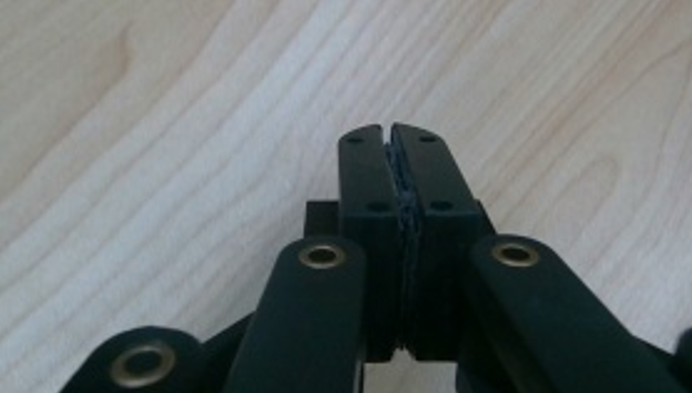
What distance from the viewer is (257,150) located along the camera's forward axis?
0.16m

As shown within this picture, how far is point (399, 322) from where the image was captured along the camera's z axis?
0.09m

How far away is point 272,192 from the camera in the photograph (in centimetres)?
15.6

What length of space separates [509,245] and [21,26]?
0.17 metres

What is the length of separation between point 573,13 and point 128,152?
0.15 metres

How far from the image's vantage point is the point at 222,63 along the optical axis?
0.17 meters

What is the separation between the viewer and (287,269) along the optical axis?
0.249 ft

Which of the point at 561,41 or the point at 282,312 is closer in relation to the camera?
the point at 282,312

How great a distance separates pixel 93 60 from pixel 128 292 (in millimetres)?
78

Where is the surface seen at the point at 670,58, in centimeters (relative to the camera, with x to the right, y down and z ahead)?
(10.8, -4.6, 17.6)

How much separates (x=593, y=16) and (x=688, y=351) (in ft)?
0.49

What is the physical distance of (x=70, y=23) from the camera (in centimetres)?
17.6

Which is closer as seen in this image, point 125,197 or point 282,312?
point 282,312

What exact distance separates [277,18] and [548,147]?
0.315 feet

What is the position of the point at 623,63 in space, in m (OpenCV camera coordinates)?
(0.091, -0.044, 0.175)

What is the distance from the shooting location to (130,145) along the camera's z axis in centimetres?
16.0

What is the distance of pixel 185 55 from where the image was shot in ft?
0.56

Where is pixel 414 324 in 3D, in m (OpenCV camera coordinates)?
(0.011, 0.021, 0.089)

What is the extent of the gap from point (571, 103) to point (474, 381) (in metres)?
0.12

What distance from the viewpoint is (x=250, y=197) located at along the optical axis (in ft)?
0.51

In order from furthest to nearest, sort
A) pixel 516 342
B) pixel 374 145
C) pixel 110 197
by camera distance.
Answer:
pixel 110 197 → pixel 374 145 → pixel 516 342

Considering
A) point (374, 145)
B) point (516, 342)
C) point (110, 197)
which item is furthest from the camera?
point (110, 197)

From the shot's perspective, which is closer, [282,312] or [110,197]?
[282,312]
